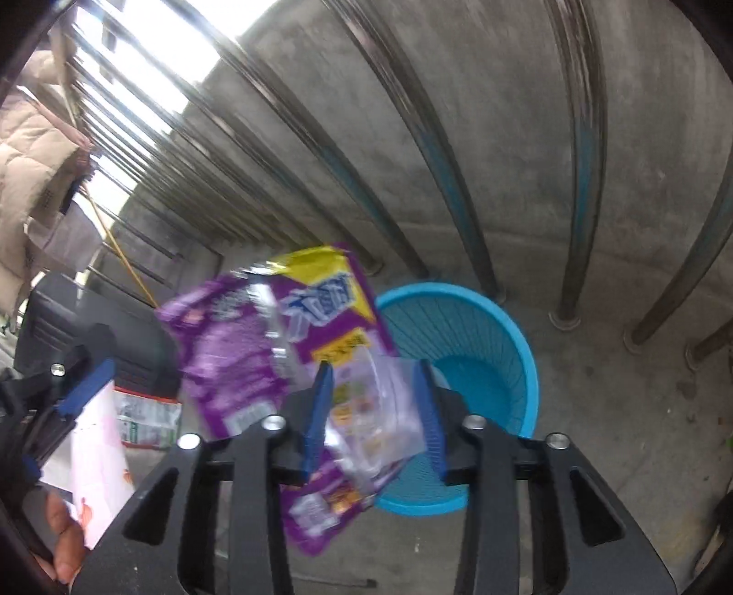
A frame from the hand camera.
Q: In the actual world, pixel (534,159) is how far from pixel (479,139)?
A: 8.7 centimetres
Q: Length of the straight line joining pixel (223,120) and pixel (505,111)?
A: 46.4 centimetres
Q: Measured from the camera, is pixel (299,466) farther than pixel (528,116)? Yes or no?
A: no
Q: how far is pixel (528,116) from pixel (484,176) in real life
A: 11.4 centimetres
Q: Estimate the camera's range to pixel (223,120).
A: 37.9 centimetres
